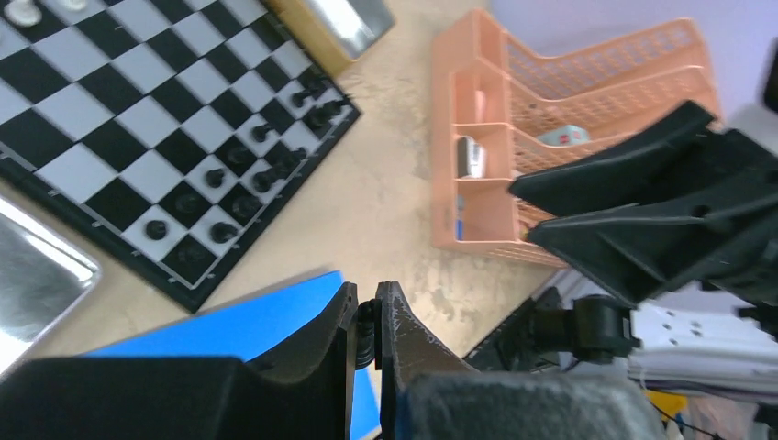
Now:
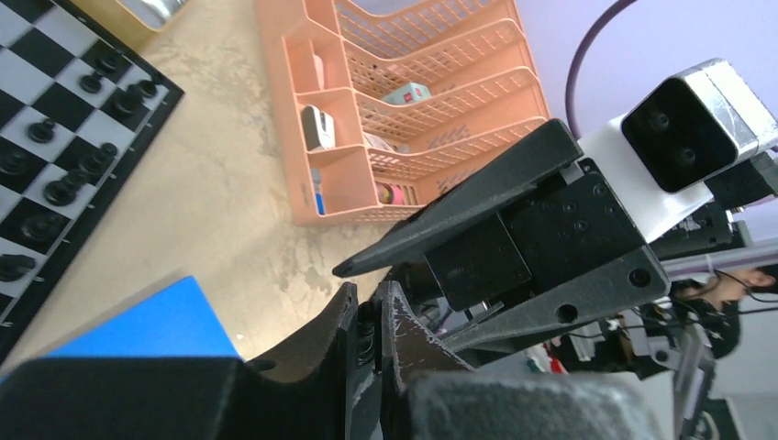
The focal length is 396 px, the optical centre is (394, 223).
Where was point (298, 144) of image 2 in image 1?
[447, 171]
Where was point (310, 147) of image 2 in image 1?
[459, 174]
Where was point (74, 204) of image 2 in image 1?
[269, 193]
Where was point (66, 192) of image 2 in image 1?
[266, 182]
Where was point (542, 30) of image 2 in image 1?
[739, 80]
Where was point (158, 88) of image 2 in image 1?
[343, 108]
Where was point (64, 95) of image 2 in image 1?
[279, 107]
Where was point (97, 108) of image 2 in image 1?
[299, 119]
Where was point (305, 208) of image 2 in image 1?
[444, 231]
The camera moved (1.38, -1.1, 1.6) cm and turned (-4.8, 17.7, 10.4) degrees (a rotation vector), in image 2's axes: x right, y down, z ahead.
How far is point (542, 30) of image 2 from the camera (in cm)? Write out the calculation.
Match in image 1: (739, 80)
Lens distortion: small
Corrected for the turn = (739, 80) rotated by (4.8, -17.7, -10.4) degrees = (546, 28)
Disparity in x = 546 − 542 = 4 px, too small to triangulate
Estimated depth ≈ 66.3 cm
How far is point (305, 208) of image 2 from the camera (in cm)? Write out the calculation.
Match in image 1: (444, 231)
Lens distortion: small
Corrected for the turn = (444, 231) rotated by (4.8, -17.7, -10.4) degrees = (319, 200)
Disparity in x = 319 − 305 = 14 px
Pixels from centre = 319 − 394 = -75 px
Depth = (focal length × move right − pixels from centre × move ahead) ÷ disparity = (396 × 1.38 − (-75) × 1.6) ÷ 14 = (546.48 − (-120)) ÷ 14 = 666.48 ÷ 14 = 47.6 cm
